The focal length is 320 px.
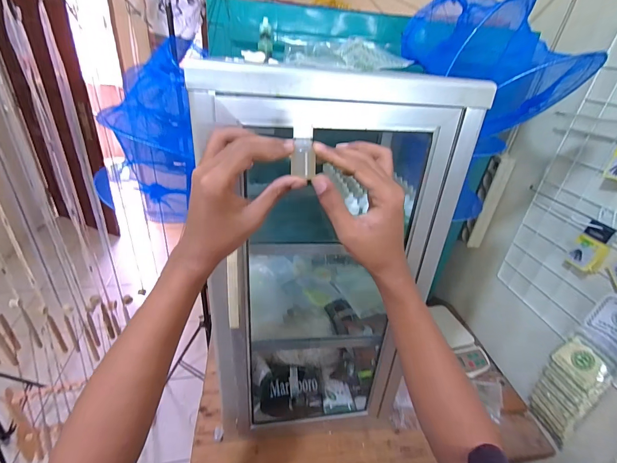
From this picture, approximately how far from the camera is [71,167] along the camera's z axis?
0.908 metres

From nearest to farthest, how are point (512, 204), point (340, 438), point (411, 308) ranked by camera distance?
point (411, 308) → point (340, 438) → point (512, 204)

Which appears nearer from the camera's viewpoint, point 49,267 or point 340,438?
point 340,438

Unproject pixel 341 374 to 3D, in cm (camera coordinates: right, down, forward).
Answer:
(7.6, 32.4, 71.4)

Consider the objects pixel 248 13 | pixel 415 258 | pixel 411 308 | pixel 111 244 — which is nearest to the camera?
pixel 411 308

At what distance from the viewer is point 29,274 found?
1019 millimetres

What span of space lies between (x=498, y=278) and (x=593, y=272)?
0.248m

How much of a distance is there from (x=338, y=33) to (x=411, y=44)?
6.11 inches

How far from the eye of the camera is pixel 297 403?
66.8 centimetres

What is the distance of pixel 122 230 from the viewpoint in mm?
1089

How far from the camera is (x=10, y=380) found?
3.799ft

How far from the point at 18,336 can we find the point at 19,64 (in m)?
0.905

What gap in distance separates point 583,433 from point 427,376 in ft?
2.017

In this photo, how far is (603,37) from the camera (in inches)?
23.80

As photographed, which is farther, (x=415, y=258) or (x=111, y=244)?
(x=111, y=244)

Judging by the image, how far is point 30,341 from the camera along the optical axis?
44.52 inches

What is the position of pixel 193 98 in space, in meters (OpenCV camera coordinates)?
(-0.126, -0.145, 0.345)

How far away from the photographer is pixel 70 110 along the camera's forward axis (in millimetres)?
835

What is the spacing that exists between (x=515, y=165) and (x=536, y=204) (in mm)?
114

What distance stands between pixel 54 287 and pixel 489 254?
4.539 feet

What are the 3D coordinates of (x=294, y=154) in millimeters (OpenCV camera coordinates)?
(-13, -72, 294)

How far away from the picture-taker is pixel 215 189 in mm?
262
